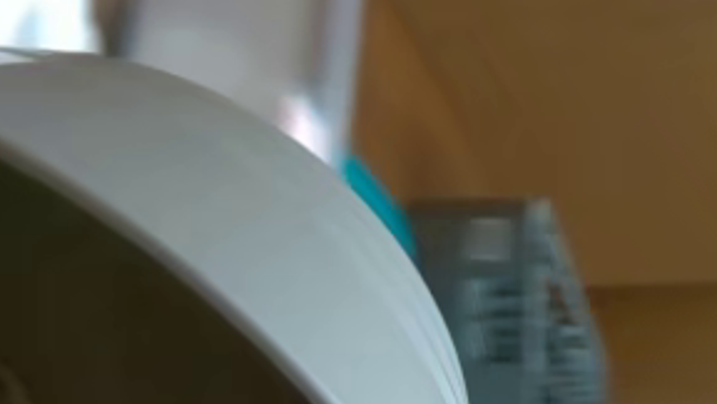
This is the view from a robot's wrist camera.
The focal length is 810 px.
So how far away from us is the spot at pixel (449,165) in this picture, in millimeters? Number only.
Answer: 728
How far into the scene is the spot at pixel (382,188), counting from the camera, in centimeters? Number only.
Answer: 56.8
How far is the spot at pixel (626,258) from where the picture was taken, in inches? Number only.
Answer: 42.4
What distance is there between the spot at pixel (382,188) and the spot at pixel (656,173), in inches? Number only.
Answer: 16.3
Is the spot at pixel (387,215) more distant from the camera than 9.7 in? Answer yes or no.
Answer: yes
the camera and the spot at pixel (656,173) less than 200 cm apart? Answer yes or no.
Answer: yes
